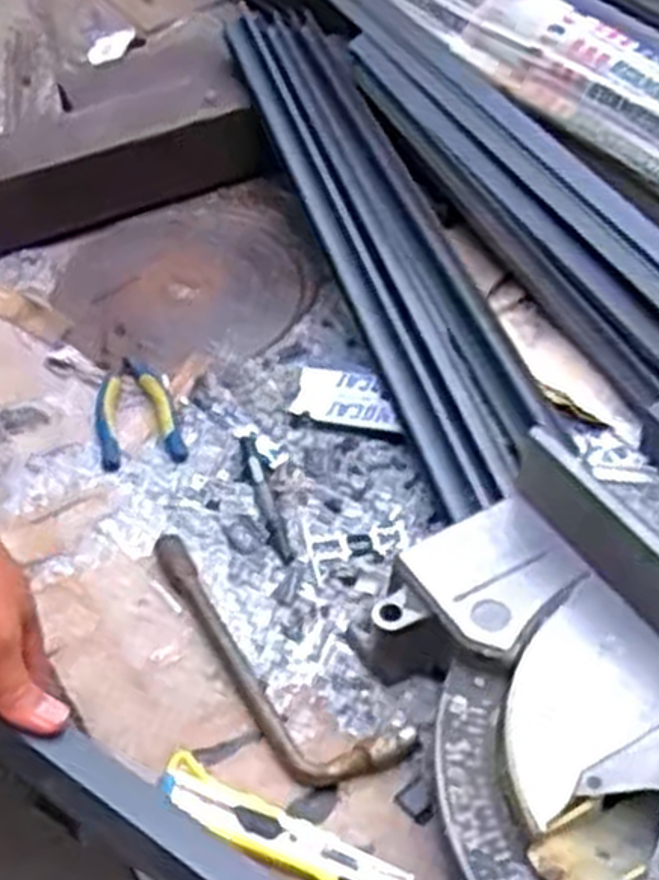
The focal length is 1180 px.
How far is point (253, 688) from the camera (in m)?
0.853
